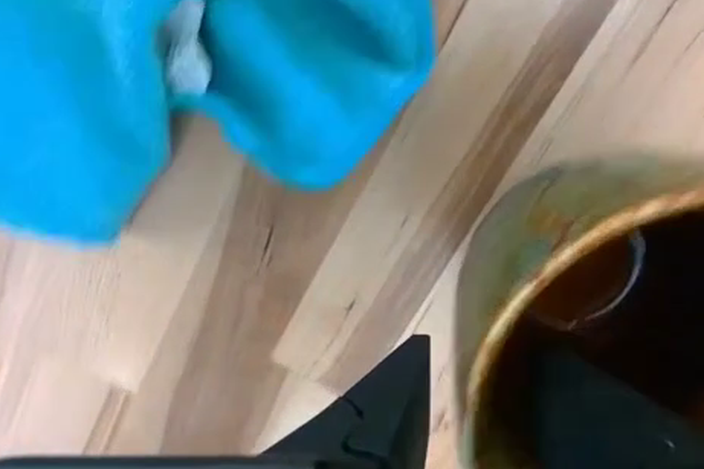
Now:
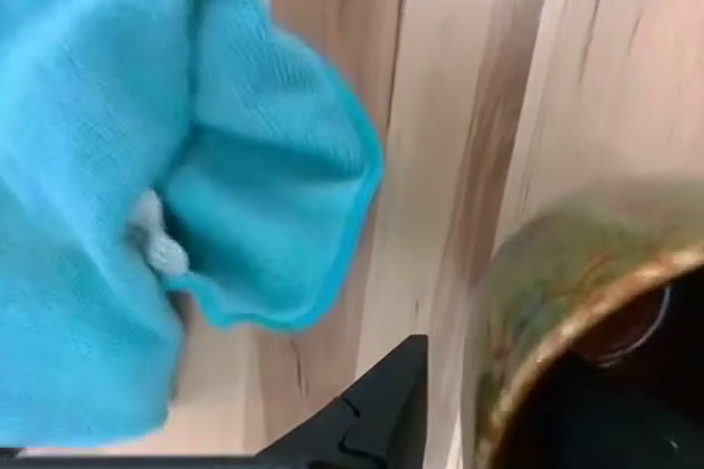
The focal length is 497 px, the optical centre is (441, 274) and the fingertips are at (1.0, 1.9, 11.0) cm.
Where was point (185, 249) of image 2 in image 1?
[211, 69]
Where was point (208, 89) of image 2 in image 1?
out of view
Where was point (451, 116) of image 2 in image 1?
[503, 62]
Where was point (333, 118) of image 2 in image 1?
[406, 5]
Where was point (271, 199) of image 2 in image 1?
[317, 56]
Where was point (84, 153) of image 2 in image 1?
out of view
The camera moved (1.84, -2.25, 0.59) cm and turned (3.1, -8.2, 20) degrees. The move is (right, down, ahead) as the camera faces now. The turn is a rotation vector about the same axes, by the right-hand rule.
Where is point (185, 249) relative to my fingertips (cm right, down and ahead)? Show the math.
Match in image 1: (211, 69)
Lens distortion: small
With the camera's turn undone = (211, 69) rotated by (-3.1, 8.2, -20) degrees = (248, 182)
Parallax in y = 182 - 249 = -67 px
Pixels from centre = 182 - 274 = -92 px
Depth = (focal length * move down - pixels from centre * move ahead) / parallax = (497 * (-2.25) - (-92) * 0.59) / (-67) = (-1118.25 - (-54.28)) / (-67) = -1063.97 / (-67) = 15.9 cm
Right of the camera = (x - centre x) * depth / focal length = (185 - 441) * 15.9 / 497 = -8.2 cm
Down from the camera = (y - centre y) * depth / focal length = (249 - 274) * 15.9 / 497 = -0.8 cm
Offset = (right, down, depth) - fingertips = (-8.2, -0.8, 15.9) - (1.0, 1.9, 11.0) = (-9.2, -2.7, 4.9) cm
Between the fingers? no
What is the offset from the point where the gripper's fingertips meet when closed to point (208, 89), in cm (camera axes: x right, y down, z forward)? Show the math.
Match in image 1: out of view, so can't triangulate
Depth: about 14.8 cm
Right of the camera = (x - centre x) * depth / focal length = (208 - 441) * 14.8 / 497 = -6.9 cm
Down from the camera = (y - centre y) * depth / focal length = (89 - 274) * 14.8 / 497 = -5.5 cm
Offset = (right, down, depth) - fingertips = (-6.9, -5.5, 14.8) - (1.0, 1.9, 11.0) = (-7.9, -7.4, 3.8) cm
Between the fingers? no
